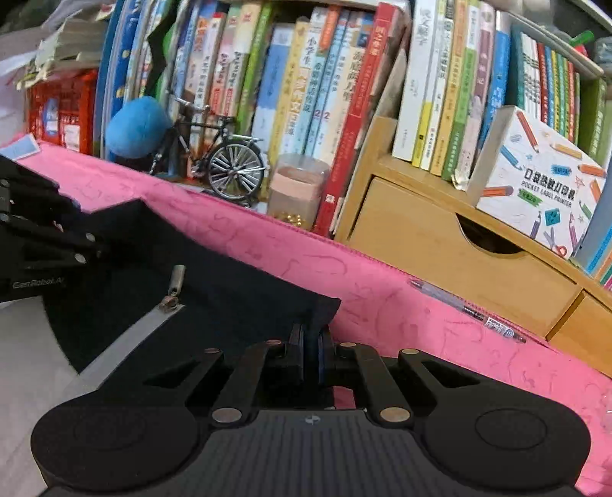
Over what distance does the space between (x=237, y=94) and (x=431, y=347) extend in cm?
29.4

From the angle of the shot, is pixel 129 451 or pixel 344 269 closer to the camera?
pixel 129 451

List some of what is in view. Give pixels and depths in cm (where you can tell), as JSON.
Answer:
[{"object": "white box", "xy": [543, 195], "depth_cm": 16.9}, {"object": "pen", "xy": [467, 310], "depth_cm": 22.2}, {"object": "garment", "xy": [115, 344]}]

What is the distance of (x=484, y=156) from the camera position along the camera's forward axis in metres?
0.21

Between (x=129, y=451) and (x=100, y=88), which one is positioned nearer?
(x=129, y=451)

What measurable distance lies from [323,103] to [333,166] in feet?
0.21

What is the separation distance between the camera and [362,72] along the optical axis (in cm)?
18.7

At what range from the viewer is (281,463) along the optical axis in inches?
1.65

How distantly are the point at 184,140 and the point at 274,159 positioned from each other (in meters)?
0.11

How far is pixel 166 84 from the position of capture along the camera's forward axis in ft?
0.81

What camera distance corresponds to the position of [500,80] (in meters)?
0.19

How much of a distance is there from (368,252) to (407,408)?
19.4cm

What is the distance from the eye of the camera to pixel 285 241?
0.772 ft

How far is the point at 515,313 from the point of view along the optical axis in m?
0.21

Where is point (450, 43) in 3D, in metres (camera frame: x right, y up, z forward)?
(0.130, 0.209, 0.188)

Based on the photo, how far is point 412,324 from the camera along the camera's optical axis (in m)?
0.20

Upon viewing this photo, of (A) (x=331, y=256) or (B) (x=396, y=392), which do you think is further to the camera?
(A) (x=331, y=256)

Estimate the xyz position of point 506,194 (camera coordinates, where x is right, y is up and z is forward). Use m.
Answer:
(0.151, 0.054, 0.183)
